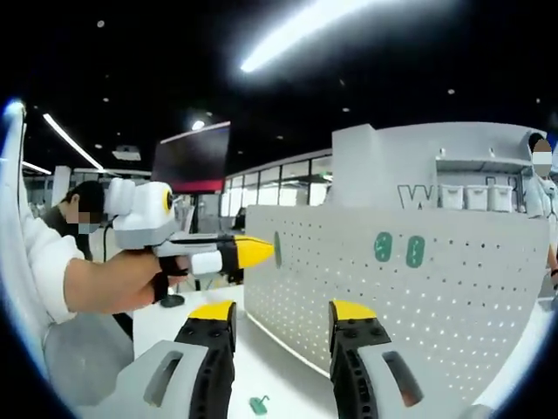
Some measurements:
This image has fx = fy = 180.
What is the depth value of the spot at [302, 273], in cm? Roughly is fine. ~37 centimetres.
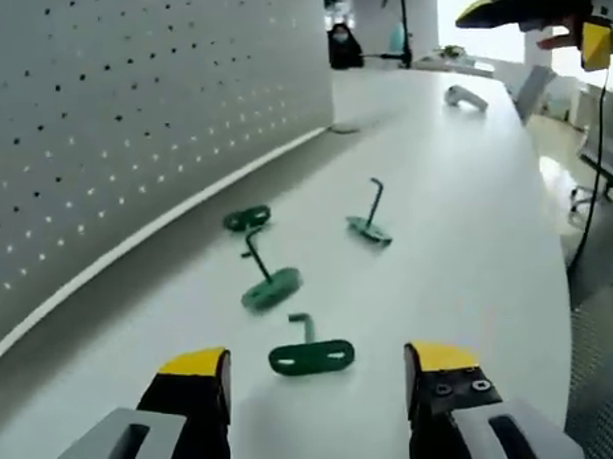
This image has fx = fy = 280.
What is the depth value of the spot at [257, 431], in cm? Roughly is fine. ~11 centimetres.
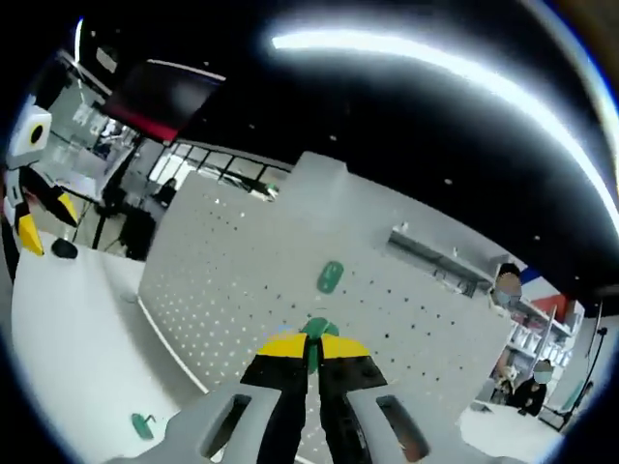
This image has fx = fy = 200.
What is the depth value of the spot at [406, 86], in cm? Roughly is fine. ~132 centimetres.
